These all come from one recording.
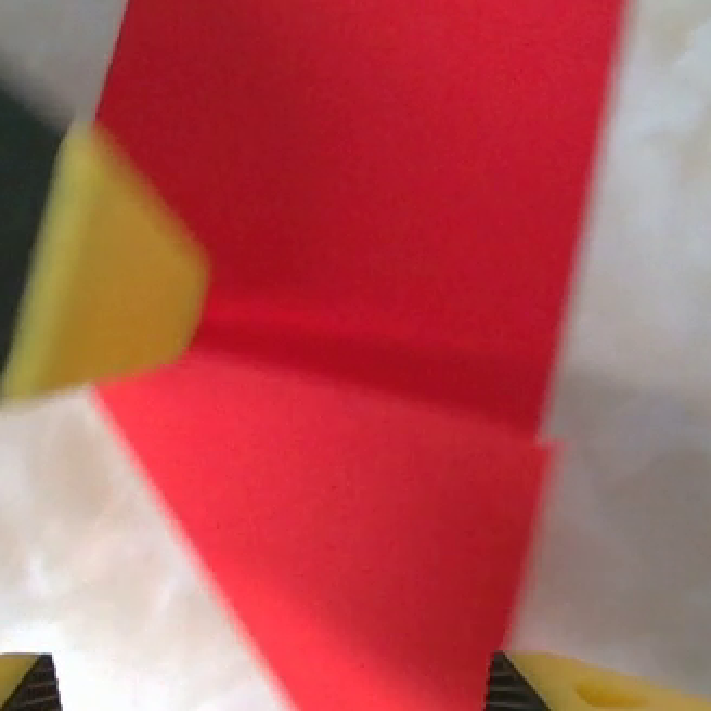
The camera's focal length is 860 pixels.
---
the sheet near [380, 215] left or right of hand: Right.
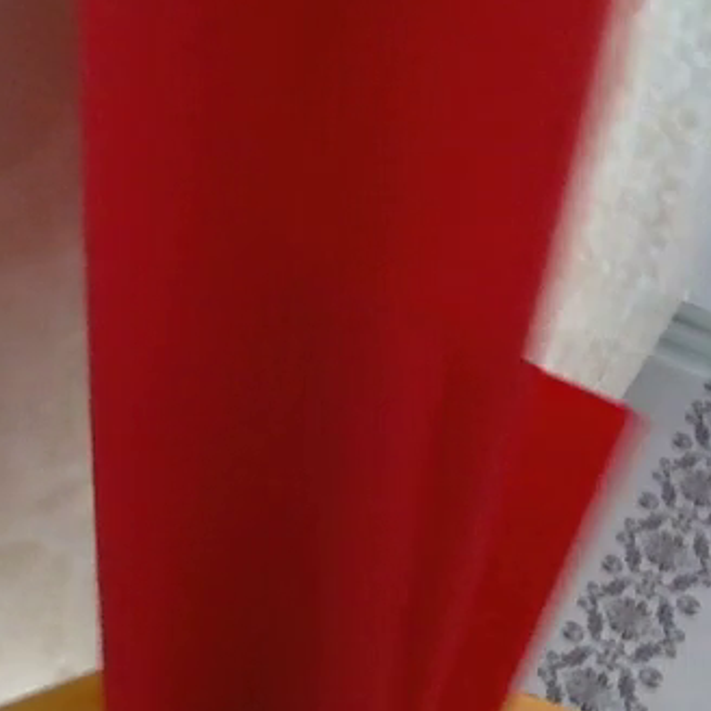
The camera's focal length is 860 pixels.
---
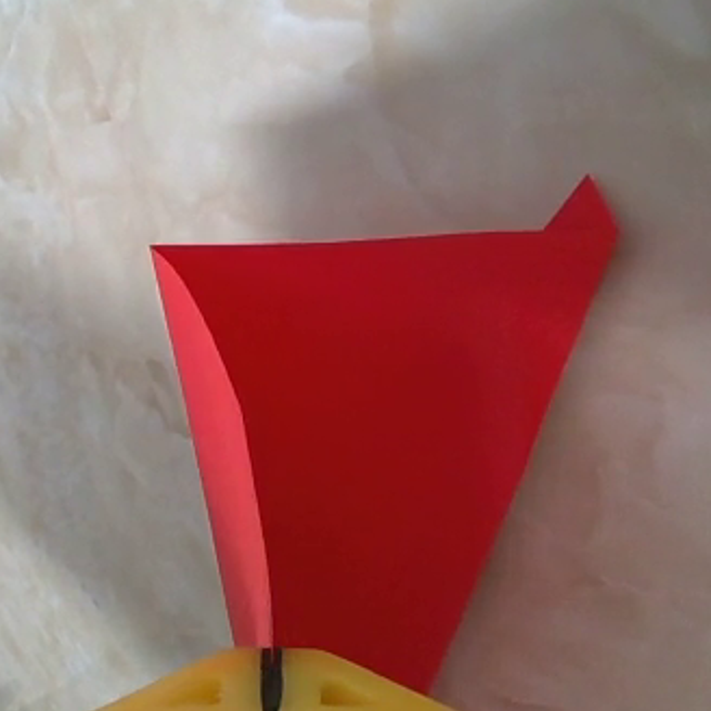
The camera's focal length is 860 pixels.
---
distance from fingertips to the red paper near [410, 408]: 4.4 cm.
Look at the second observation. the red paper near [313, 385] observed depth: 7.0 cm.
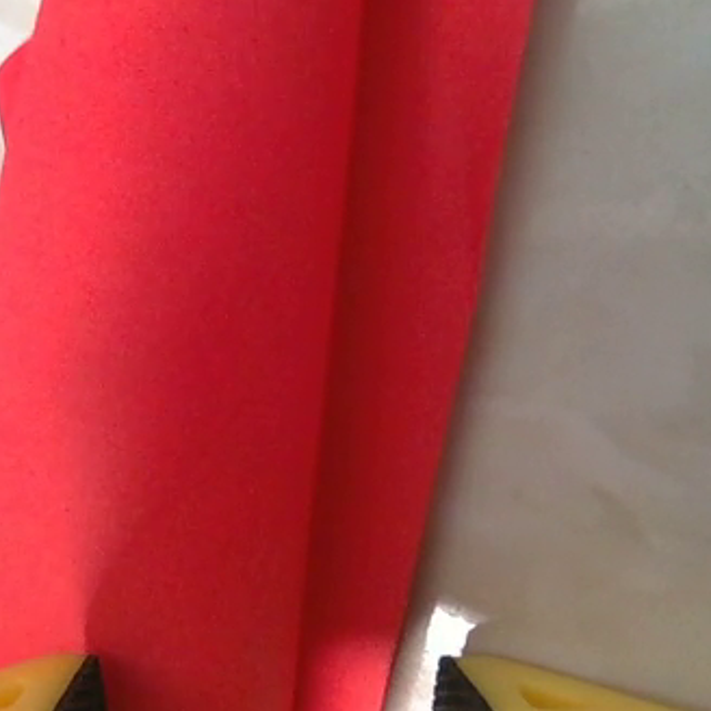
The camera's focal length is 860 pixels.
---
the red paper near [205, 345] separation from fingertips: 4.2 cm.
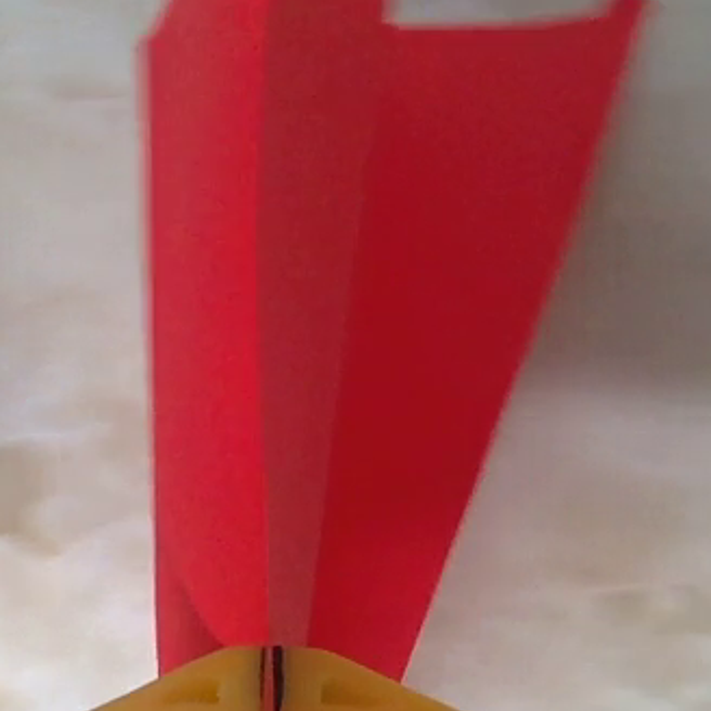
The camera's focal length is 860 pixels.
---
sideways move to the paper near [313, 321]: Right by 0.9 cm.
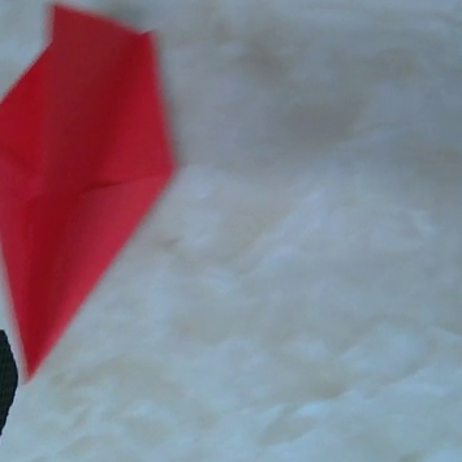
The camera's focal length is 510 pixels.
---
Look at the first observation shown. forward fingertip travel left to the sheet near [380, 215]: 11.1 cm.
